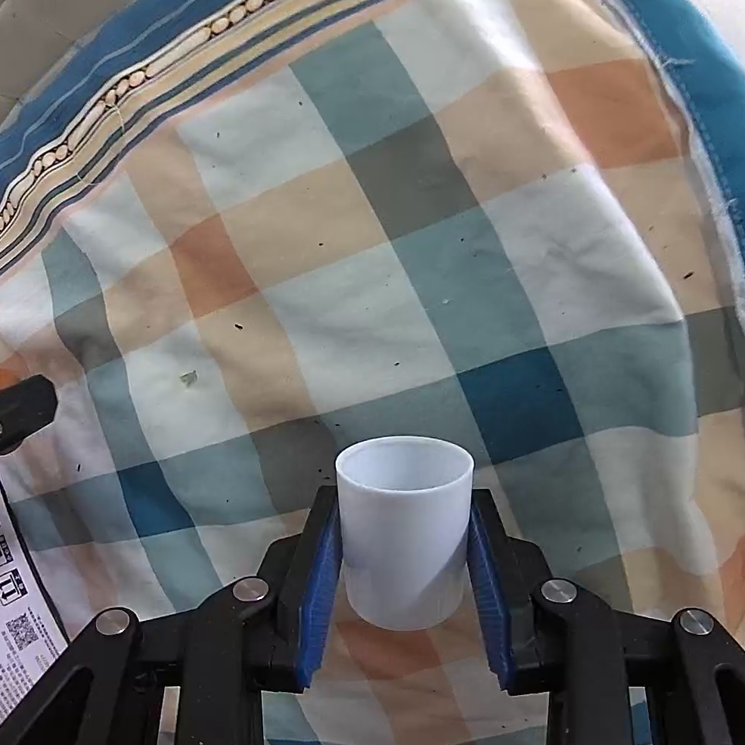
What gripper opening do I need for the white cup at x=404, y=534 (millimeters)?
roughly 30 millimeters
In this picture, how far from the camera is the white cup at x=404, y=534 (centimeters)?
roughly 9.8 centimeters
